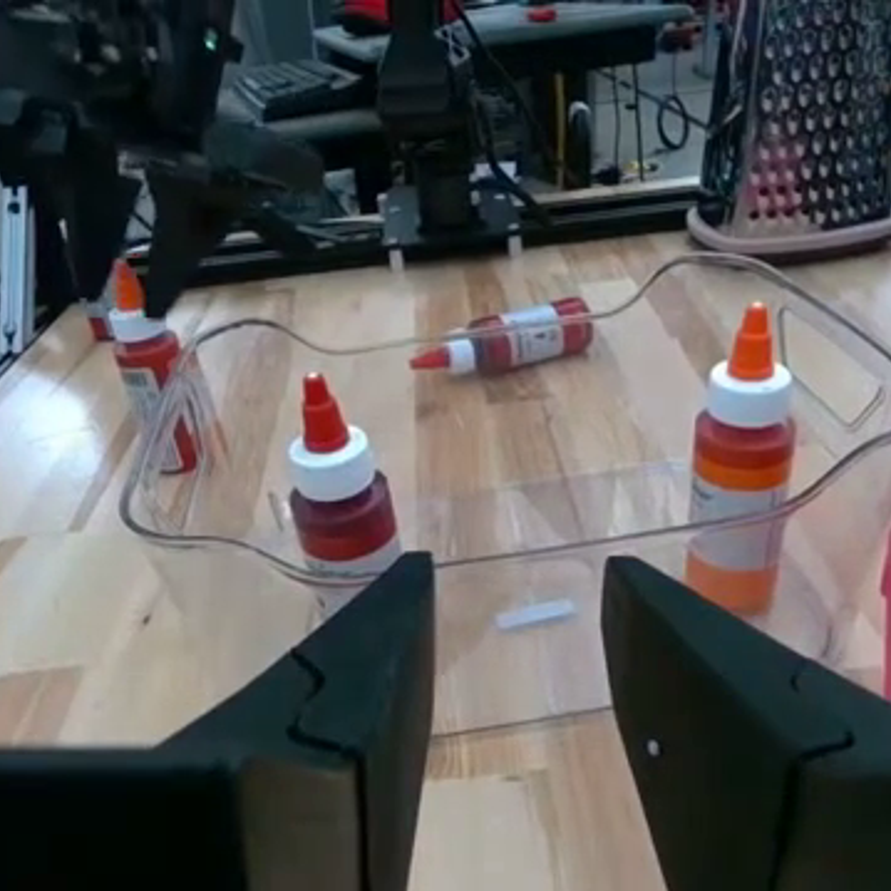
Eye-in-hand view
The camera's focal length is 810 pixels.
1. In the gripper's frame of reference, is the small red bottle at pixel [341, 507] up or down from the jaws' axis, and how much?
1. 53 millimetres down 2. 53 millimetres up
1
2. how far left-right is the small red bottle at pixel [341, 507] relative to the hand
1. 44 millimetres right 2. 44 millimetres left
2
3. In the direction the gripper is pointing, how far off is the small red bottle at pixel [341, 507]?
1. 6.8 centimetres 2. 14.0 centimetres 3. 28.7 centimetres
2
